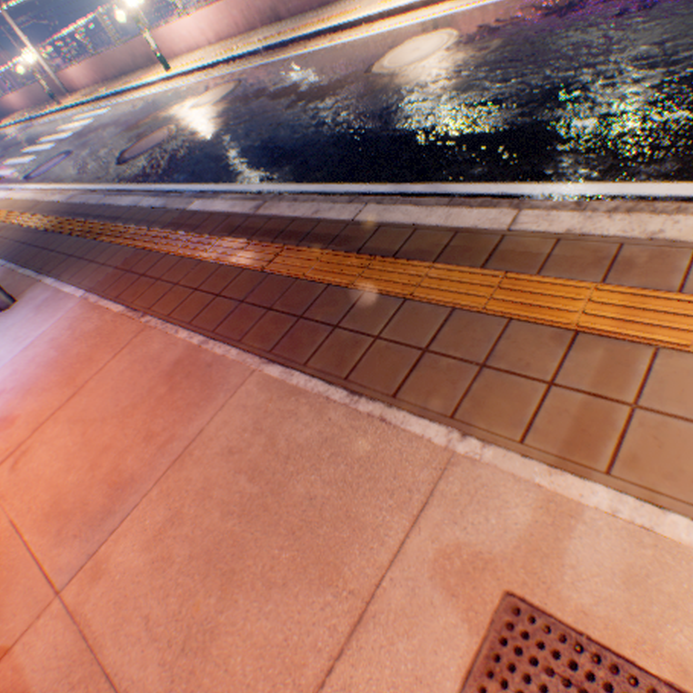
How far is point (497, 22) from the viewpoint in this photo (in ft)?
21.7

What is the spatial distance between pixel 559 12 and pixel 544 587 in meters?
6.92

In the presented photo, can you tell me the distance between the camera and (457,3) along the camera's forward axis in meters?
8.09

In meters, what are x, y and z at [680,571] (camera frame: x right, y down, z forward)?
(1.06, 0.71, 1.55)

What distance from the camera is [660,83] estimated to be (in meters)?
3.85

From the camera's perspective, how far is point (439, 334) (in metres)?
2.68

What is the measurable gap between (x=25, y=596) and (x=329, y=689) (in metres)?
1.84

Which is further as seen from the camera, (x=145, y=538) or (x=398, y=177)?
(x=398, y=177)

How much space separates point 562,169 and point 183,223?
398 cm

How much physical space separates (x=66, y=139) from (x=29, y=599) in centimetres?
1697

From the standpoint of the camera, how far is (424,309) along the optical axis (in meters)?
2.87

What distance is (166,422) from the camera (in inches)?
125

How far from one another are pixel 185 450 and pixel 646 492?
2.34m

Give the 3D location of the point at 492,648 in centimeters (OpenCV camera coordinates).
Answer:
(48, 98, 164)

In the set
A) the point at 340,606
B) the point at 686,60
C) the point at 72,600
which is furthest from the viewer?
the point at 686,60

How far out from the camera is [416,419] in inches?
93.2

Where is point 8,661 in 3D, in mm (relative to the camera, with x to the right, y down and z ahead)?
(-1570, 1459, 2446)

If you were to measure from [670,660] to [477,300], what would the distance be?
1.76 meters

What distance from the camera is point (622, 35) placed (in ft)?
15.5

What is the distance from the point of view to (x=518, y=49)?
18.4 ft

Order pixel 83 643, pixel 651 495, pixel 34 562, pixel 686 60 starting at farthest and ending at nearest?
pixel 686 60 → pixel 34 562 → pixel 83 643 → pixel 651 495

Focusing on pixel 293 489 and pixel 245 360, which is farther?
pixel 245 360
